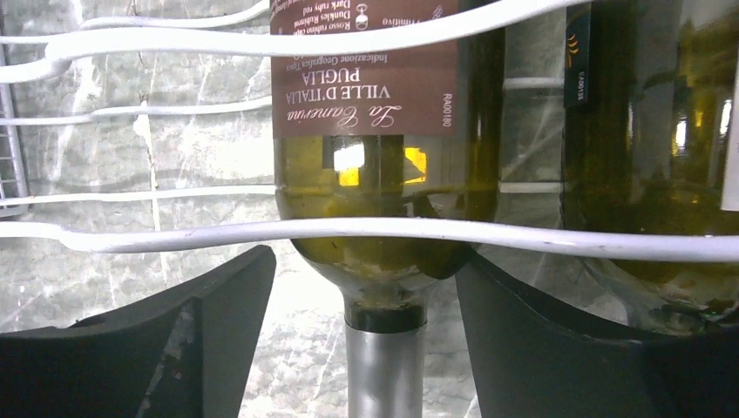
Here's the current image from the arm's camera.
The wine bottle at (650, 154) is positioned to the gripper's right.
